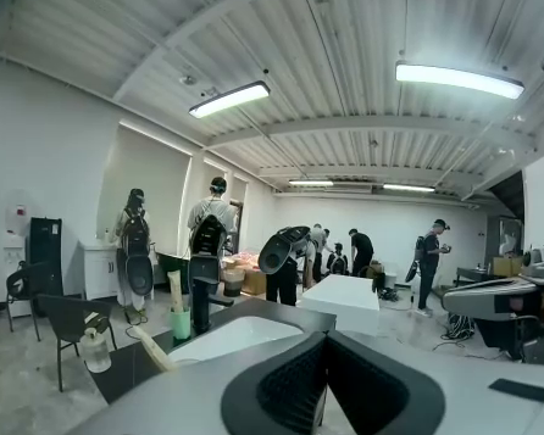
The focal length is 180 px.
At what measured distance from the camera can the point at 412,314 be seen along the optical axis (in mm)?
2189

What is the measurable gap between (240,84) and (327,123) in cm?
126.0

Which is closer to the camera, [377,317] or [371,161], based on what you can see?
[377,317]

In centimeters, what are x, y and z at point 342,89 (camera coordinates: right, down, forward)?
(73.2, -154.1, 187.6)

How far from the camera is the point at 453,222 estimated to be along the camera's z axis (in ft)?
11.050

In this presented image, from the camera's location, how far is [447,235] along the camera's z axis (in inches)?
135.10

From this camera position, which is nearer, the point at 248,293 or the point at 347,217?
the point at 248,293

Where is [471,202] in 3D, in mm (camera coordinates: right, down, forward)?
(5024, -595, 3035)

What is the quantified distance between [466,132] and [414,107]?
30.54 inches

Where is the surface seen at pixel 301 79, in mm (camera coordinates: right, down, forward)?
(260, -1602, 1904)

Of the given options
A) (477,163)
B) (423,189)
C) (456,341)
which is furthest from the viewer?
(423,189)

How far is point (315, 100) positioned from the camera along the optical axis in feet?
7.253

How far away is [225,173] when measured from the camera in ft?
15.015

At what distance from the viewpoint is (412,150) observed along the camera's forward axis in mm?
2603

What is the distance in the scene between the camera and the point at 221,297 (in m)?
0.609

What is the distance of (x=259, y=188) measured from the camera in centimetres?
562.5

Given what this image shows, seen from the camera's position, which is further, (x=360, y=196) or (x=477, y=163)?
(x=360, y=196)

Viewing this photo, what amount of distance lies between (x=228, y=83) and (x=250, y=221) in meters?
3.769

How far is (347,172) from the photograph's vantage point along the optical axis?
386.9 centimetres

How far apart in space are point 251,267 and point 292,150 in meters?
2.483

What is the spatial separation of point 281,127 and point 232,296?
291.4 centimetres

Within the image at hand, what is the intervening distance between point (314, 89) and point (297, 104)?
38.0cm

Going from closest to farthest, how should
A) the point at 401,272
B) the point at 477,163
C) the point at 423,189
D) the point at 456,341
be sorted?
the point at 456,341 < the point at 477,163 < the point at 423,189 < the point at 401,272
